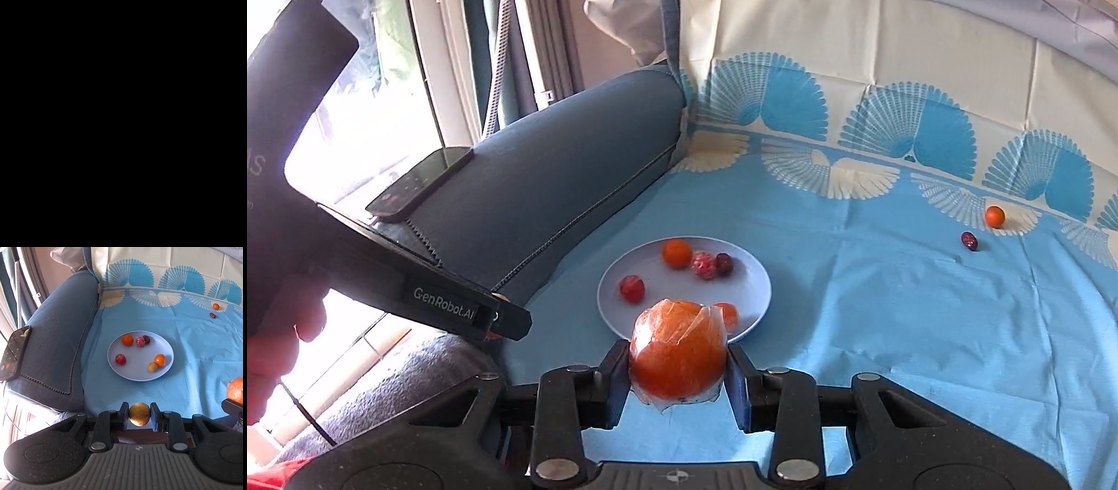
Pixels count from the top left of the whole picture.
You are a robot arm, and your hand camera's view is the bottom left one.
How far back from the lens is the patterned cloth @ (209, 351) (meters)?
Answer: 0.451 m.
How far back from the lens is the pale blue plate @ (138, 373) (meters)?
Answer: 0.395 m.
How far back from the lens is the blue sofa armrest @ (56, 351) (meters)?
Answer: 0.290 m.
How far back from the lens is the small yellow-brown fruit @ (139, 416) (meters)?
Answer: 0.132 m.
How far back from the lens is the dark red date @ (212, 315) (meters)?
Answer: 0.559 m.
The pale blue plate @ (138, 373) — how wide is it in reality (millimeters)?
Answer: 201 mm.
